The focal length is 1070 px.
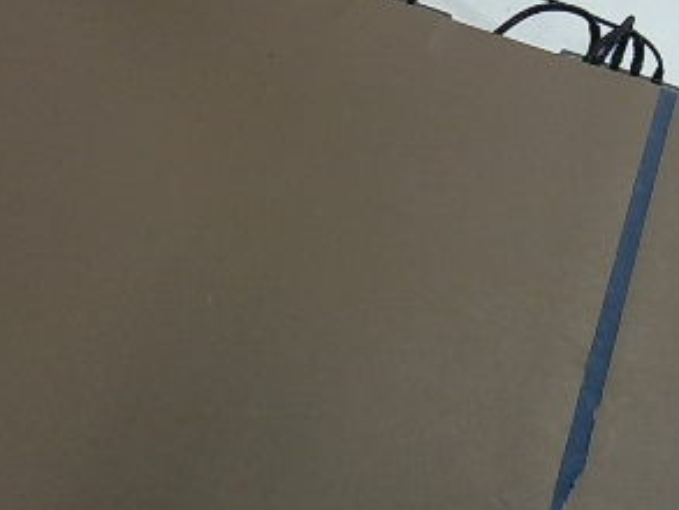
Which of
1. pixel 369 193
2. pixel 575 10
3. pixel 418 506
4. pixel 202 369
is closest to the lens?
pixel 418 506

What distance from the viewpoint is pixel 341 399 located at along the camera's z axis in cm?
46.0

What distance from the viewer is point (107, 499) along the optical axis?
42.5 cm

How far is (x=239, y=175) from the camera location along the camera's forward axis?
53.1 cm

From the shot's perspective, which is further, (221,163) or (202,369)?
(221,163)

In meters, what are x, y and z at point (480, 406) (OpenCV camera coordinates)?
(0.061, 0.065, 0.463)

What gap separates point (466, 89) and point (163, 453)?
264 mm

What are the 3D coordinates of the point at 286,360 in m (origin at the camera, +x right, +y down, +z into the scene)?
(-0.023, 0.045, 0.470)

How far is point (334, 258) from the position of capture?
1.658ft

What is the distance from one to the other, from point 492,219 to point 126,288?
0.178 metres

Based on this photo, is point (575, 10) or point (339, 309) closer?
point (339, 309)

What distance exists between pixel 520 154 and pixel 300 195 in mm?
121

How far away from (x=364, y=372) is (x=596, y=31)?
0.378 m

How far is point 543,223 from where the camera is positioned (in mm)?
530

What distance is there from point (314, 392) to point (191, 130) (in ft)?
0.529

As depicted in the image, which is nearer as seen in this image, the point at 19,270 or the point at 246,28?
the point at 19,270

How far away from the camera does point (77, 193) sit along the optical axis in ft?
1.688

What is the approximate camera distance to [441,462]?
17.55 inches

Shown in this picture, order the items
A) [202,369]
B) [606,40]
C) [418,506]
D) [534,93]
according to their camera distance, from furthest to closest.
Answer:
1. [606,40]
2. [534,93]
3. [202,369]
4. [418,506]

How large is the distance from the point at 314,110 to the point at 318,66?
0.033m

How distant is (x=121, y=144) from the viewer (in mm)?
536

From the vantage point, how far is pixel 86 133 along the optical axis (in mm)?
538

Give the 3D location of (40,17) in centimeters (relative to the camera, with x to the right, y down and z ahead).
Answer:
(-15.9, -12.8, 58.4)
